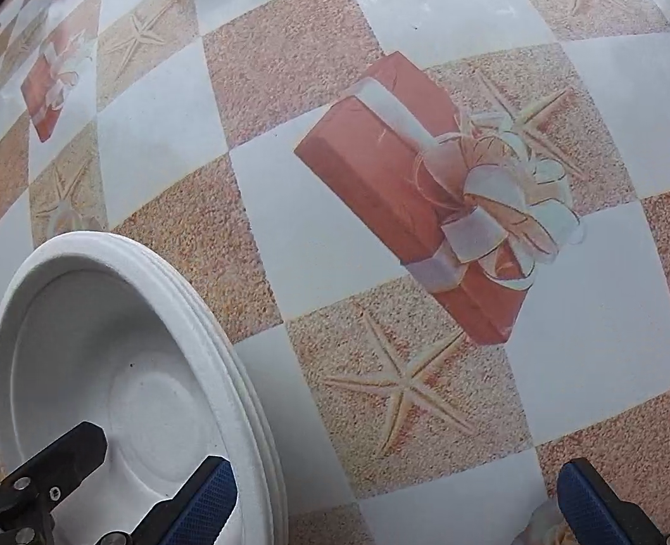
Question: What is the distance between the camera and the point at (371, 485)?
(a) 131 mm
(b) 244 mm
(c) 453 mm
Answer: (a)

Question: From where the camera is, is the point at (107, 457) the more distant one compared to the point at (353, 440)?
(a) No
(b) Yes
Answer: (b)

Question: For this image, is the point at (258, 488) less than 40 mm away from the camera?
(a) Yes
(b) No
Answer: (b)

